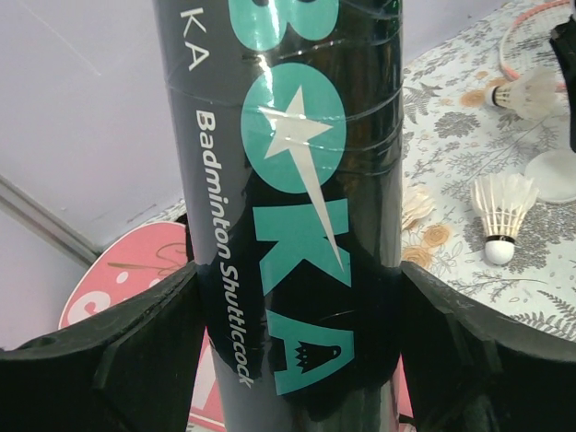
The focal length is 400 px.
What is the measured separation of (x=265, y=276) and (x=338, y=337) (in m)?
0.027

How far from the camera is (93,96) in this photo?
0.608 m

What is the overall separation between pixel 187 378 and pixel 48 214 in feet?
2.290

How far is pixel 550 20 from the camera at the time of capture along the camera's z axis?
59.9 centimetres

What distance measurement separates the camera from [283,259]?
99 millimetres

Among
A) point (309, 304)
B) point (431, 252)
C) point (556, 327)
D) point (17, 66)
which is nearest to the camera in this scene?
point (309, 304)

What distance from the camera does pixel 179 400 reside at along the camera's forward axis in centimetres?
10.2

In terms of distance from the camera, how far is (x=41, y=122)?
610 millimetres

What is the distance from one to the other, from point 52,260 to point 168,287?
2.210 feet

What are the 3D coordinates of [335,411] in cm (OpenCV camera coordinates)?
(1.4, 5.7, 11.4)

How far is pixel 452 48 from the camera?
0.669 m

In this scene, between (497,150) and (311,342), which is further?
(497,150)

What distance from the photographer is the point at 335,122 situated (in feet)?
0.295

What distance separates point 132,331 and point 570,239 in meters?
0.419

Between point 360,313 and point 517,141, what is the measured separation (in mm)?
468

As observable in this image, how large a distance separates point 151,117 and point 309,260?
2.034 feet

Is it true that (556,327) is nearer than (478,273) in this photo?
Yes

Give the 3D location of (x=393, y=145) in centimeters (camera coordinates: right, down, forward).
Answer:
(2.7, -1.8, 10.1)

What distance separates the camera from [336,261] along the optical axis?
100mm

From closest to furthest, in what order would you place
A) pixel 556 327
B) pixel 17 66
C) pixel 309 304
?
1. pixel 309 304
2. pixel 556 327
3. pixel 17 66

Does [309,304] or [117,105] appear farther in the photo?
[117,105]

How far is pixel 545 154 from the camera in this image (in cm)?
44.3

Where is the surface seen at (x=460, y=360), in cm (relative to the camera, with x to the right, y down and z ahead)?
(3.5, 2.9, 7.7)
